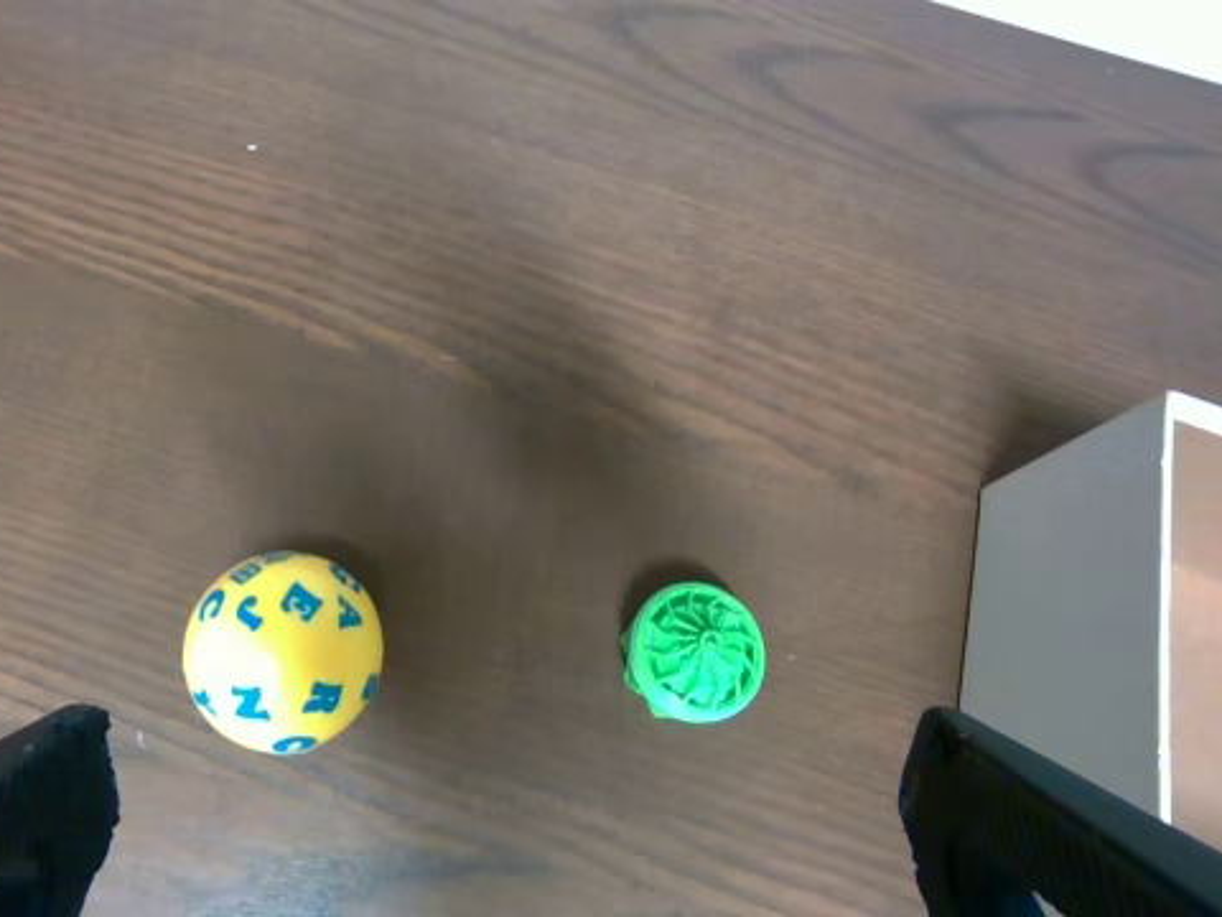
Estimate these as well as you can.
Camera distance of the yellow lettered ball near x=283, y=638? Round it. 25 centimetres.
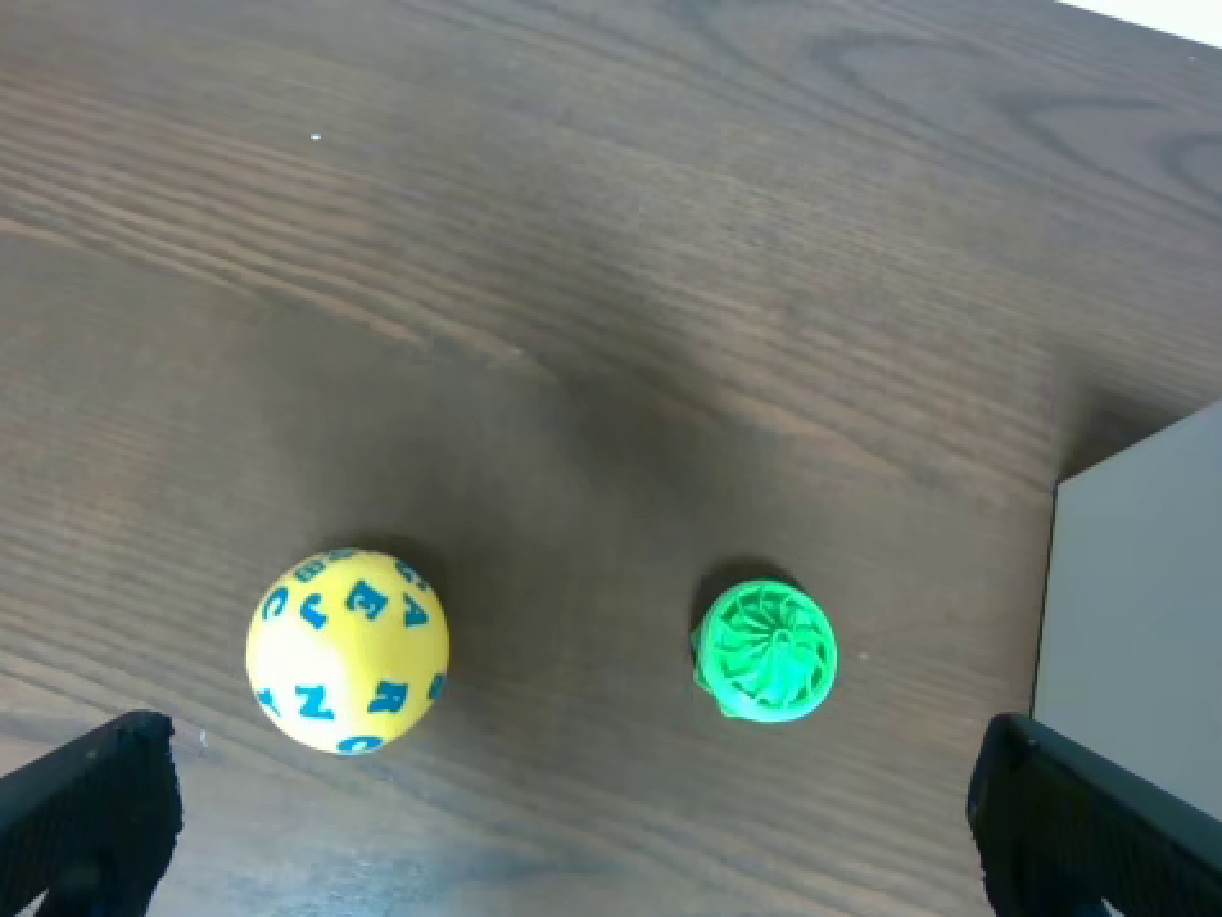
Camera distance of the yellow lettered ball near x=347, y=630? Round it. 25 centimetres.
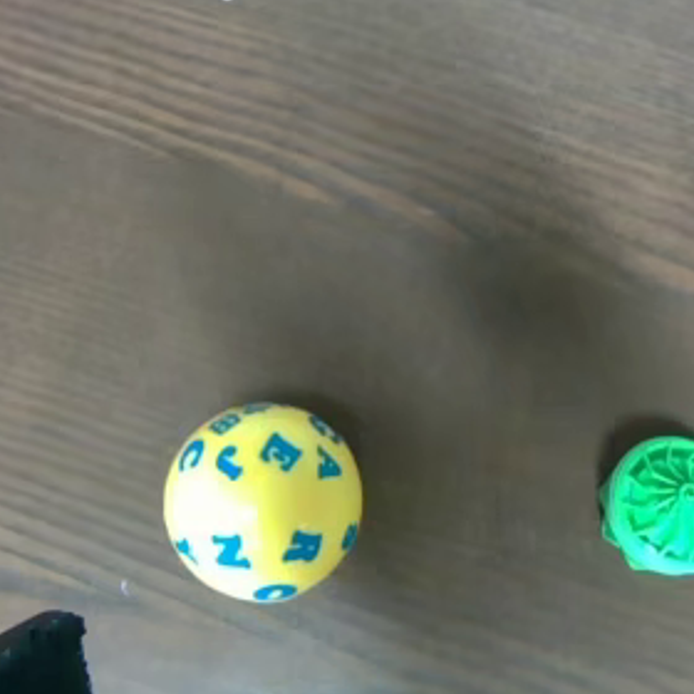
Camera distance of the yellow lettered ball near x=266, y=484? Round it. 25 centimetres.
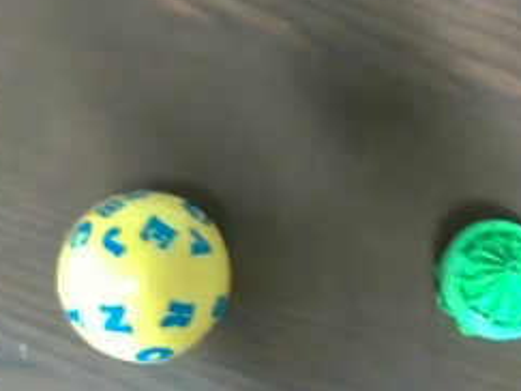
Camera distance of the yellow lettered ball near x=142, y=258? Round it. 25 centimetres.
